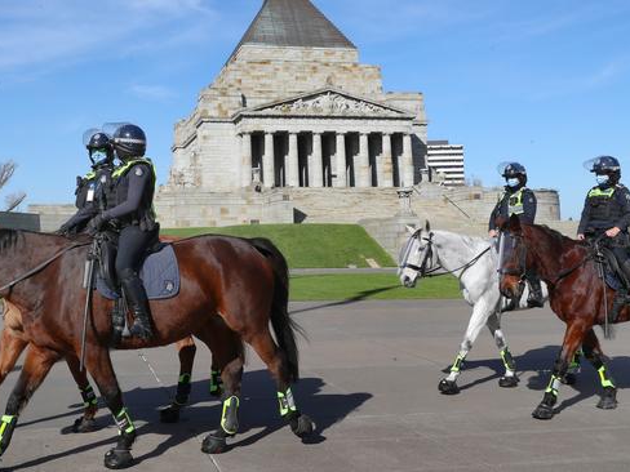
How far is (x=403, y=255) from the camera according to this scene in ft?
34.7

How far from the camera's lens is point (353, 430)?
7.80 m

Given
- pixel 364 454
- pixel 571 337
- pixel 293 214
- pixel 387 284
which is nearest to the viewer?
pixel 364 454

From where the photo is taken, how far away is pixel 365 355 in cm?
1310

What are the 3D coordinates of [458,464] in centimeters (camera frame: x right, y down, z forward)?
(122, 194, 646)

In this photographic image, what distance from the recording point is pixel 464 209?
63.2m

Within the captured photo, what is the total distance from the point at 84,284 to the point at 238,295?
4.77 ft

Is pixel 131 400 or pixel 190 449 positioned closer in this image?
pixel 190 449

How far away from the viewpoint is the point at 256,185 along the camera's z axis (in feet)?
214

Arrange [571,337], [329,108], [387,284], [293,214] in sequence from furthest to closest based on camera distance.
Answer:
[329,108] > [293,214] > [387,284] > [571,337]

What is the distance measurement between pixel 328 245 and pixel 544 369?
115ft

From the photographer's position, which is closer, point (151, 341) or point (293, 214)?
point (151, 341)

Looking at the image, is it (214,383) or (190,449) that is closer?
(190,449)

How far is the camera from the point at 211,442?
6.98 metres

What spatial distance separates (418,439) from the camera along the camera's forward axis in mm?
7370

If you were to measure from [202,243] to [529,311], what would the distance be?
16.4m

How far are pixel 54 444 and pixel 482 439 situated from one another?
412 cm

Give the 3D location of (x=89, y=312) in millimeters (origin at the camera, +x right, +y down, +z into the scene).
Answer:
(-2035, 694, 6865)

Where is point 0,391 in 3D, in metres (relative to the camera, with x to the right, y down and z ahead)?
(-4.22, 2.09, 10.18)

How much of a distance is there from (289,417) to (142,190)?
8.57 feet

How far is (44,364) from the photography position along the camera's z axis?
6.87m

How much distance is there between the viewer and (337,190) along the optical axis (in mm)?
66890

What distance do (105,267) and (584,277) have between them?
5.60 m
